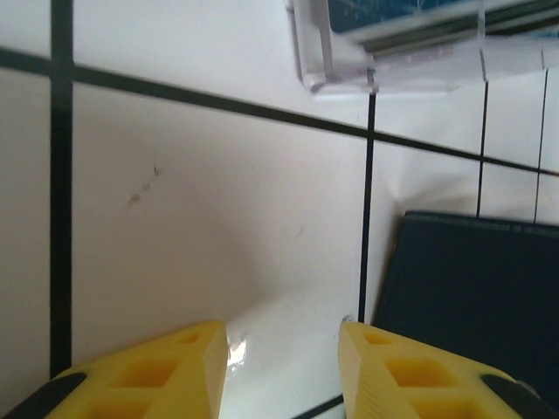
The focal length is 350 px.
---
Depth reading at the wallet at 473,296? The estimated depth of the wallet at 473,296 from the camera is 11.6 cm.
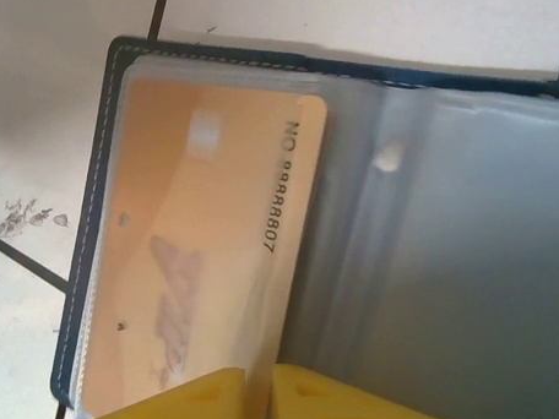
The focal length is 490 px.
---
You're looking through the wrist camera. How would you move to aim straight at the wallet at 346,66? The end effector points straight at the wallet at 346,66 after shifting 1.8 cm right and 5.5 cm up.
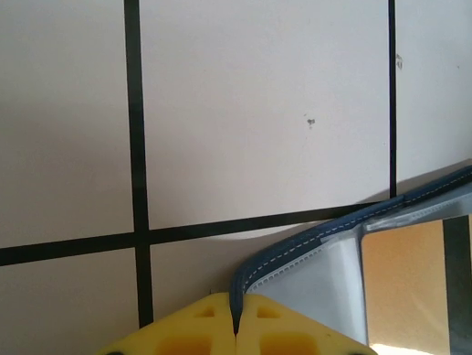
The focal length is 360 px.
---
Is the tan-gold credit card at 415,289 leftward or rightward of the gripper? Relative to the end effector, the tan-gold credit card at 415,289 falls on the right.
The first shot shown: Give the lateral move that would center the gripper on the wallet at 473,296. The TCP must translate sideways to align with the wallet at 473,296, by 6.4 cm right.
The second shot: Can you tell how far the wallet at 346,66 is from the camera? The camera is separated from the wallet at 346,66 by 10.0 cm.
